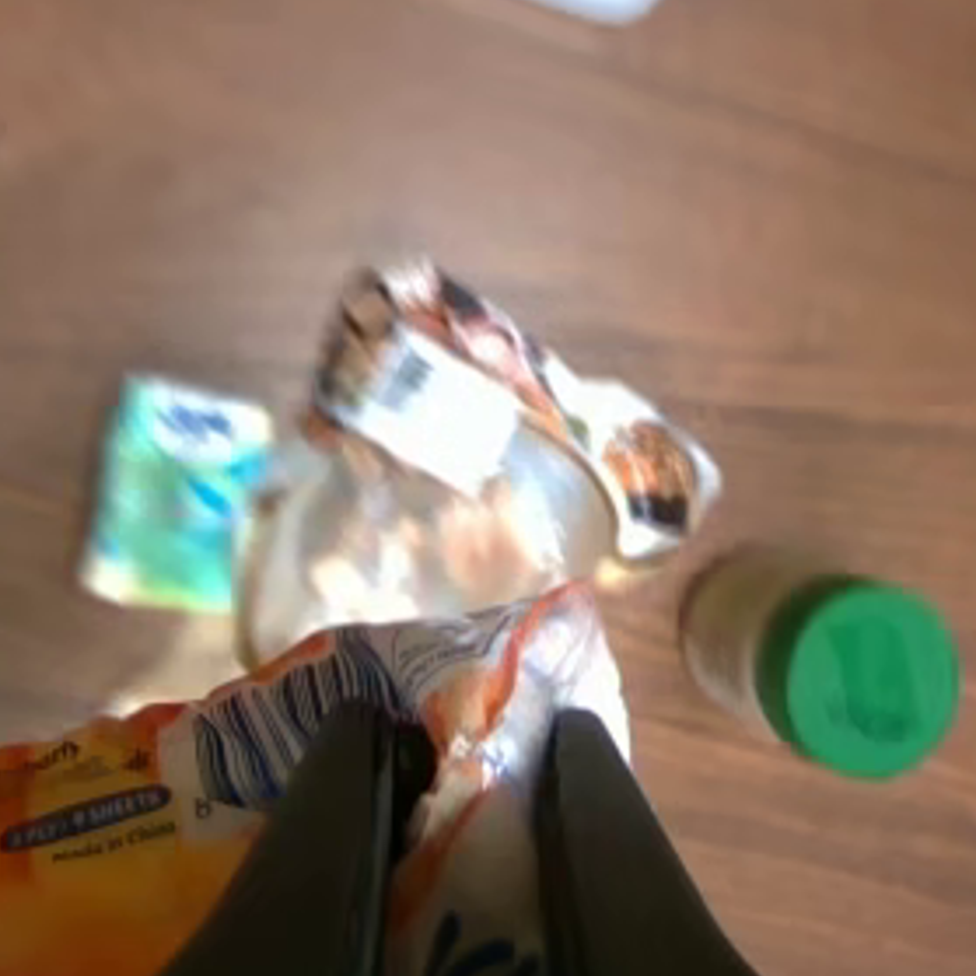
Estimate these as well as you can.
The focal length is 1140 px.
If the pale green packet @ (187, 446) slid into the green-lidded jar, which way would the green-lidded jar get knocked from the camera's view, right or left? right
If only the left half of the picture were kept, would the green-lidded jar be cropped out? yes
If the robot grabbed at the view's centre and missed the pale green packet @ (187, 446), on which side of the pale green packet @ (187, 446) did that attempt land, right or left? right
